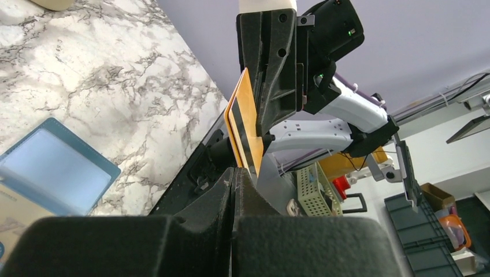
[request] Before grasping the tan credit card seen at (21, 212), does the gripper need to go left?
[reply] yes
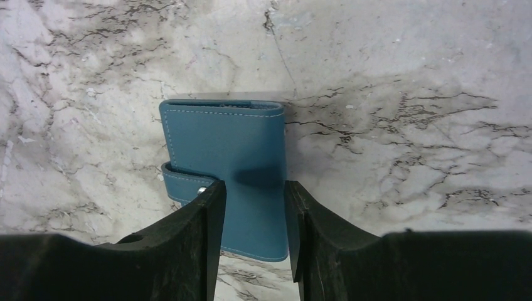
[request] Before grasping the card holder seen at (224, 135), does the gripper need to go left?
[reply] yes
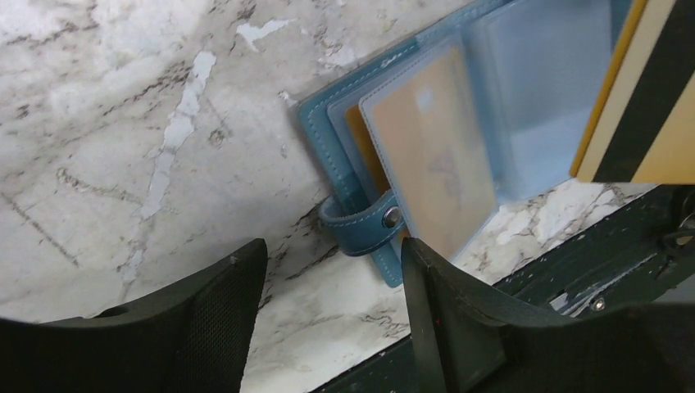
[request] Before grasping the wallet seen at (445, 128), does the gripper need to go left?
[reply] no
